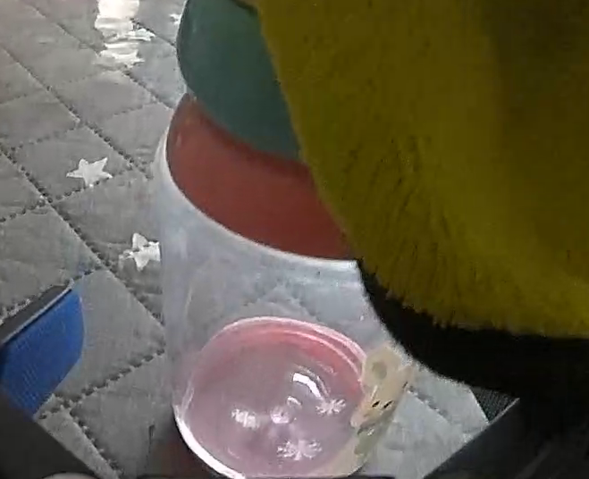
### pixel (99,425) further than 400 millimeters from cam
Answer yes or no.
No.

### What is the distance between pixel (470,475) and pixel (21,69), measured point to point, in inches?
17.8

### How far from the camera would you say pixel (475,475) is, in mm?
71

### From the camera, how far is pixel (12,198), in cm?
33.1

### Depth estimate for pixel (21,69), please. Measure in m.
0.440

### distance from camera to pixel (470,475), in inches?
2.8

